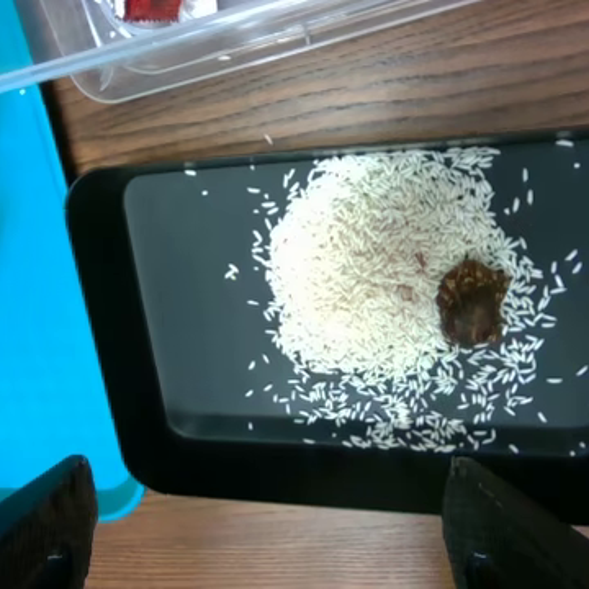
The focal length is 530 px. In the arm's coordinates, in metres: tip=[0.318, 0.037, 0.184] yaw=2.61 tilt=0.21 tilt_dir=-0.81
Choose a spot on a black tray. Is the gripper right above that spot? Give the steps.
Black tray: at (211, 442)
Where the gripper would land: (344, 231)
Gap right in the image ≈ -0.074 m
Gap up in the image ≈ -0.141 m
Image right, in the arm's axes = (cos(yaw), sin(yaw)) = (cos(2.61), sin(2.61)) = (-0.862, 0.507)
Image up, in the arm's axes = (-sin(yaw), cos(yaw)) = (-0.507, -0.862)
Move = gap right × image right + gap up × image up = -0.074 × (-0.862, 0.507) + (-0.141) × (-0.507, -0.862) = (0.135, 0.084) m
Goal = tip + move = (0.318, 0.037) + (0.135, 0.084) = (0.453, 0.121) m
Length of the move = √(0.135² + 0.084²) = 0.159 m
Lined up (within 0.02 m)? 0.159 ≥ 0.02, so no
